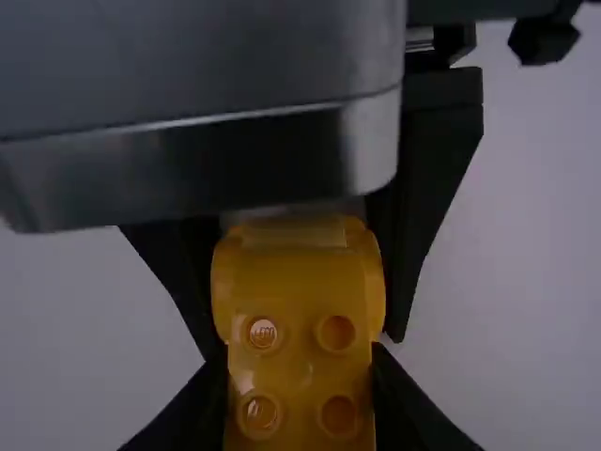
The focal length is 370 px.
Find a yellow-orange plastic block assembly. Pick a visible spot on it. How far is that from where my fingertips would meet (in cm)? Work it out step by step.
Where the fingertips would meet: pixel (304, 364), depth ≈ 9.5 cm
Yellow-orange plastic block assembly: pixel (297, 284), depth ≈ 8.0 cm
Ahead = object depth − fingertip depth = 8.0 − 9.5 = -1.5 cm
Right of the fingertips ≈ -0.2 cm
Down from the fingertips ≈ -2.3 cm
Distance = √(ahead² + right² + down²) = √((-1.5)² + (-0.2)² + (-2.3)²) = 2.8 cm
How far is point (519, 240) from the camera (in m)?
0.15
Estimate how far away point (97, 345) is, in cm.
14.2
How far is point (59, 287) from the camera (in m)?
0.15
